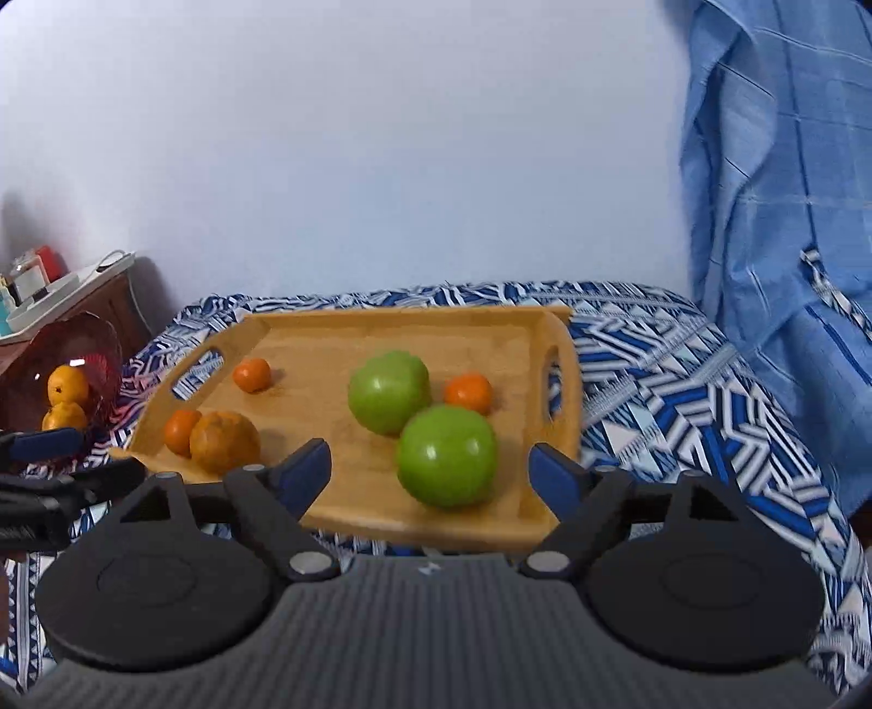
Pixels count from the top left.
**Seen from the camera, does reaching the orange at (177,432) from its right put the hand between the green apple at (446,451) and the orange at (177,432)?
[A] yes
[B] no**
[A]

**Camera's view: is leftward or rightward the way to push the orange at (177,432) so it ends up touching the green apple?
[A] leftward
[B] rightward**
[B]

